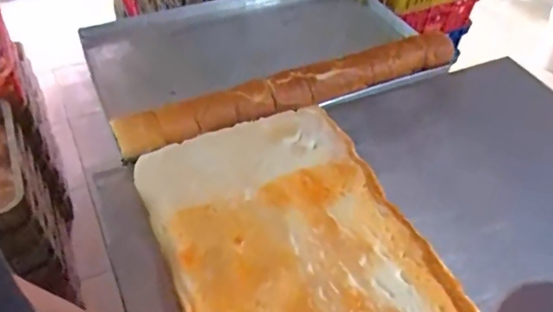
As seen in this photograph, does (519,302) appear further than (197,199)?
Yes

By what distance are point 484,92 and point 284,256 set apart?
0.566m

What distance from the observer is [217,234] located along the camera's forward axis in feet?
2.276

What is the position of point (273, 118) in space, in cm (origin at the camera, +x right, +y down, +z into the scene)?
(-0.5, -6.7, 85.5)

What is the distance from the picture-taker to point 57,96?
225.8 centimetres

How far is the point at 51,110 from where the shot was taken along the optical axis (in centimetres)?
223.8

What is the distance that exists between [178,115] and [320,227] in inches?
13.27

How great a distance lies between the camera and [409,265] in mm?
686

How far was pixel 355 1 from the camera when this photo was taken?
1252 mm

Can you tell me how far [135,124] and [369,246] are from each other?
44.4cm

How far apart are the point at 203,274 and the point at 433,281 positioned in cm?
31.4

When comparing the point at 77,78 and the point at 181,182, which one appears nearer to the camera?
the point at 181,182

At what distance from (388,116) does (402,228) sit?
0.398 metres

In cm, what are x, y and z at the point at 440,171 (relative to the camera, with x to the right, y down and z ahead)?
(35.4, 3.4, 103.2)

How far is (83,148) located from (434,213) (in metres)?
1.674

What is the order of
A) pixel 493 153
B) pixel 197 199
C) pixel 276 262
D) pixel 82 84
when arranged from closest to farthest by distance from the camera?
pixel 276 262, pixel 197 199, pixel 493 153, pixel 82 84

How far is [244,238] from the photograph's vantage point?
0.675m

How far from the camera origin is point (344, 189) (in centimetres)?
75.5

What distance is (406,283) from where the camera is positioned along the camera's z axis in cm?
65.2

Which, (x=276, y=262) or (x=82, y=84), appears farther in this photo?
(x=82, y=84)

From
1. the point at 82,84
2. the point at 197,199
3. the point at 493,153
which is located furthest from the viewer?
the point at 82,84

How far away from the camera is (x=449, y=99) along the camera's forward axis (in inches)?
39.26

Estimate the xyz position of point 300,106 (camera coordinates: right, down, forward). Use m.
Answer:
(0.044, -0.092, 0.886)
